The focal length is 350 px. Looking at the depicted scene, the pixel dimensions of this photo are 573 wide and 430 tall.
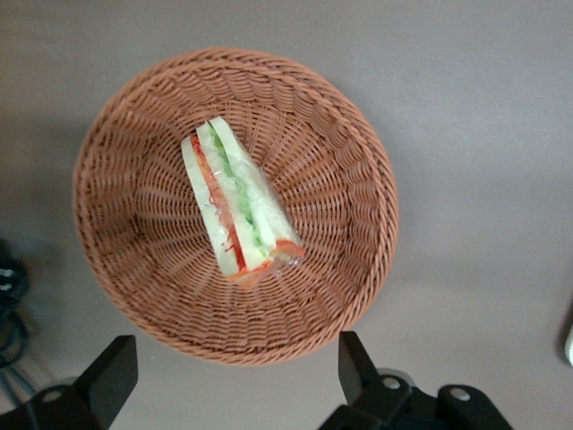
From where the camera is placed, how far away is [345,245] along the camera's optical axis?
35.5 cm

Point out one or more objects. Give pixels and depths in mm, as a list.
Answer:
- pale triangular wedge sandwich (234, 199): 260 mm
- round reddish-brown wicker basket (358, 178): 313 mm

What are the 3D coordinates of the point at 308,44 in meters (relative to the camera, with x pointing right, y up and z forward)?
(0.018, 0.160, 0.316)

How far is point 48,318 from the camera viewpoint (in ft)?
1.362

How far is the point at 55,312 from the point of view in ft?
1.351

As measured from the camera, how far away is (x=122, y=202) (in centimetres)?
34.5

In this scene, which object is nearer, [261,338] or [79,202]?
[79,202]

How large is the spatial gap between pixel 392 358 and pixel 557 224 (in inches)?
8.86

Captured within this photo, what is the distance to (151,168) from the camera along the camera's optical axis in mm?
342

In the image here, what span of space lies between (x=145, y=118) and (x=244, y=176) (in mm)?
117

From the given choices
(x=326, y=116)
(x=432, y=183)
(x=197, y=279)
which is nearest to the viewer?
(x=326, y=116)

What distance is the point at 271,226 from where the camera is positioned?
0.248 m

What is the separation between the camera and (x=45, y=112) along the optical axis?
34.6cm

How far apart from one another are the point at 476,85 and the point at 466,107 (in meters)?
0.020

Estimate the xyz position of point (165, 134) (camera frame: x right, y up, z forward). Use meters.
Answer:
(-0.119, 0.081, 0.332)

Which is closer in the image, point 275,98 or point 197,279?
point 275,98

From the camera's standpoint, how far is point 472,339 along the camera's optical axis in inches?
15.43

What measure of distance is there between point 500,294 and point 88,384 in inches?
15.60
